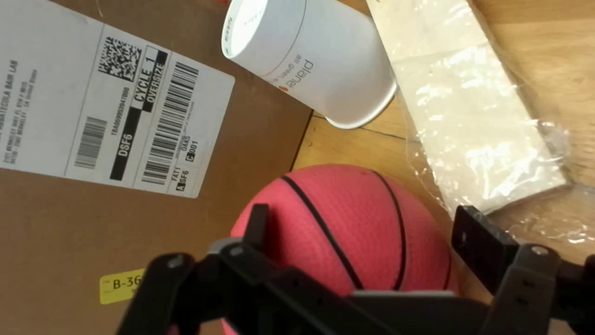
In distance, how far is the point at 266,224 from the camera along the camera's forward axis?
0.453 ft

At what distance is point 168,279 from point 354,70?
6.96 inches

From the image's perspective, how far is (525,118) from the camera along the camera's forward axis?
0.499 feet

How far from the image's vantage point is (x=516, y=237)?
164mm

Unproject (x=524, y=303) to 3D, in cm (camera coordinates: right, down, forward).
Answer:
(5.5, 3.3, 8.4)

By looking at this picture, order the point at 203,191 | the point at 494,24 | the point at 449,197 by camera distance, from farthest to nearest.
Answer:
1. the point at 203,191
2. the point at 494,24
3. the point at 449,197

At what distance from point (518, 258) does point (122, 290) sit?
27.1 centimetres

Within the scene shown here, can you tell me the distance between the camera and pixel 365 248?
0.134 metres

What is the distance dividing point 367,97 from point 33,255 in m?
0.251

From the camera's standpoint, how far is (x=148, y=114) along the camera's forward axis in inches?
9.31

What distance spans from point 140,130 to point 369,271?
0.611 feet

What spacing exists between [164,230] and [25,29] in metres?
0.156

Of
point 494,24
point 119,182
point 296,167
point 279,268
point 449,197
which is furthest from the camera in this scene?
point 296,167

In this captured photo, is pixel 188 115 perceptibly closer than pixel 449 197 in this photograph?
No

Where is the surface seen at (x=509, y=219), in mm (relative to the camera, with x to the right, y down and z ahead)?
(103, 25, 167)

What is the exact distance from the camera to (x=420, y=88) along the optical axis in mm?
195

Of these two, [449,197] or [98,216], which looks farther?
[98,216]

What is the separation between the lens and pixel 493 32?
19.6 cm

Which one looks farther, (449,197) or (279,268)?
(449,197)

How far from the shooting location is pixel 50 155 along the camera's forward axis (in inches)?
8.44

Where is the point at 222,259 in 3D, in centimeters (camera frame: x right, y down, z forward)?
(-2.5, 2.9, 11.1)

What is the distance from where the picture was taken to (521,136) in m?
0.152

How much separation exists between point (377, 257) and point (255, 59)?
0.458 ft
